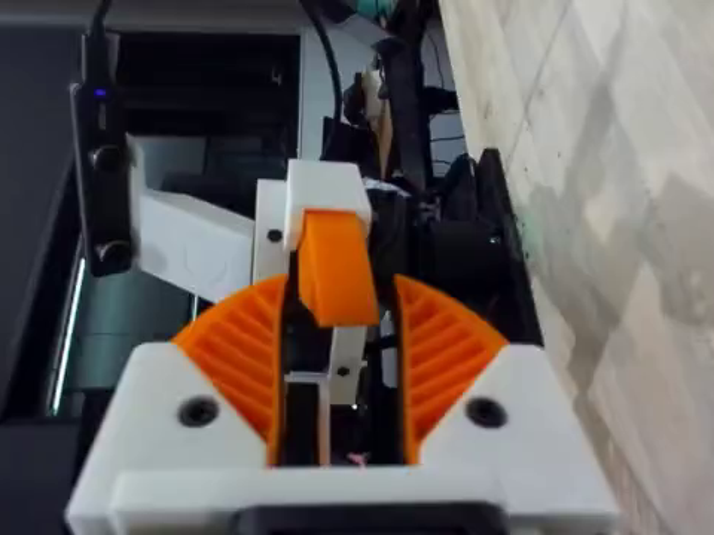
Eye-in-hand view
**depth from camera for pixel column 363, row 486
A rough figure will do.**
9 cm

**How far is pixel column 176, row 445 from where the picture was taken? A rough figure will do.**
10 cm

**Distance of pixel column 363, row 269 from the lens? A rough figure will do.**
19 cm

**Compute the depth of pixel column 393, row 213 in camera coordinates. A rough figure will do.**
37 cm

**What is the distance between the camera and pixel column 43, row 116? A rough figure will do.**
190 cm

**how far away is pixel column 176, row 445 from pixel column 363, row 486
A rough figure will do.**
4 cm

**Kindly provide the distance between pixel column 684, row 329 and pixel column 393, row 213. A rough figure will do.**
18 cm

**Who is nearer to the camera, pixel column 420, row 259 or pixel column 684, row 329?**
Pixel column 684, row 329

